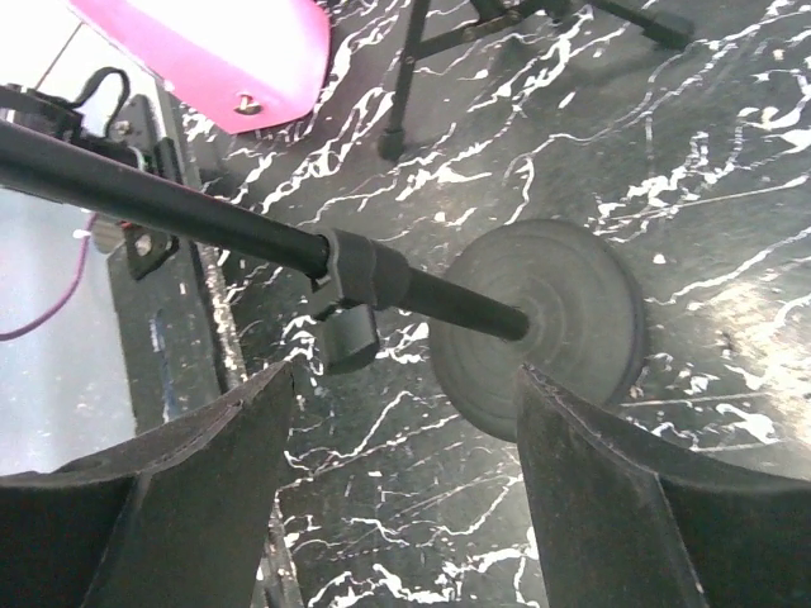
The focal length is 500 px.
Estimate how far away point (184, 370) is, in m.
0.430
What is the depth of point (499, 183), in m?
0.288
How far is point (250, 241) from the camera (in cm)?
12.8
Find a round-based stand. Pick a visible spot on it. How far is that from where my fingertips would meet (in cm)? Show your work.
Where the fingertips would meet: at (401, 375), depth ≈ 14.9 cm
Round-based stand: at (550, 269), depth ≈ 25.5 cm
Ahead = object depth - fingertip depth = 25.5 - 14.9 = 10.6 cm
Right of the fingertips ≈ 7.6 cm
Down from the fingertips ≈ -4.0 cm
Distance = √(ahead² + right² + down²) = √(10.6² + 7.6² + (-4.0)²) = 13.6 cm
